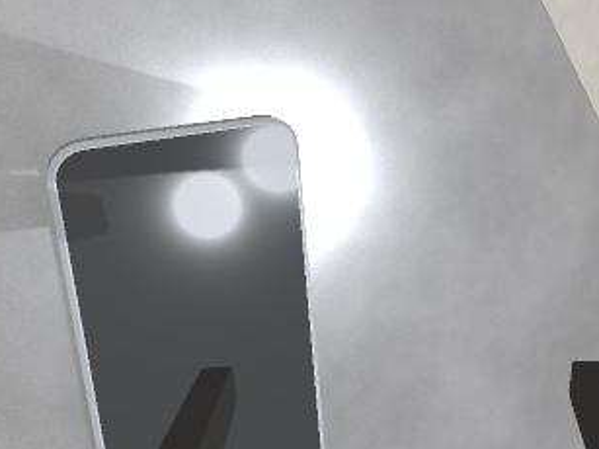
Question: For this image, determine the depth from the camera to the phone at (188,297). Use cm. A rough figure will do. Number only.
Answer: 20

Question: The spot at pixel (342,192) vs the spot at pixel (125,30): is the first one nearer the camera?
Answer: no

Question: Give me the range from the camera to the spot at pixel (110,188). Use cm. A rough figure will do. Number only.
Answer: 19

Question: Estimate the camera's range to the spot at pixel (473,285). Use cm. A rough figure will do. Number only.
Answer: 26

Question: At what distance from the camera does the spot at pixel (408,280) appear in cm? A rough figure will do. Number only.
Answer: 24

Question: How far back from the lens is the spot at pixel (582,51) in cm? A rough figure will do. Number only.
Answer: 118

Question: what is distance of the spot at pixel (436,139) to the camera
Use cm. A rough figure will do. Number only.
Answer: 23

